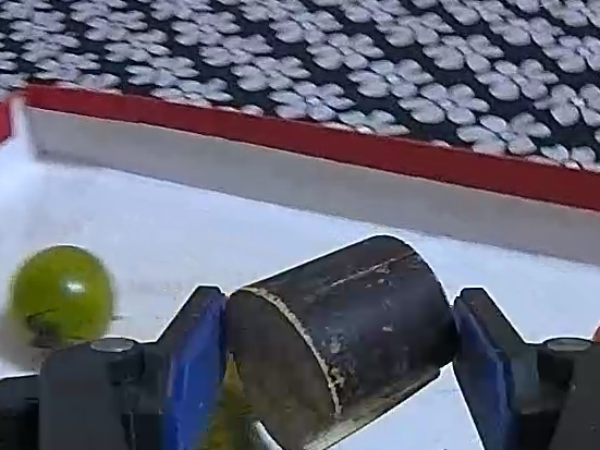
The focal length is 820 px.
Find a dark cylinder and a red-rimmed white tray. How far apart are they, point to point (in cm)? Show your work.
Dark cylinder: pixel (338, 337), depth: about 12.2 cm
Red-rimmed white tray: pixel (181, 194), depth: about 31.0 cm
Gap in the image plane: about 6.1 cm
Depth gap = 31.0 - 12.2 = 18.8 cm
Total distance = sqrt(gap in the image plane^2 + depth gap^2) = sqrt(6.1^2 + 18.8^2) = 19.8 cm
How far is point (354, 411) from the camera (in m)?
0.121
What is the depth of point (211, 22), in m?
0.482
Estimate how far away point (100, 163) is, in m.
0.329
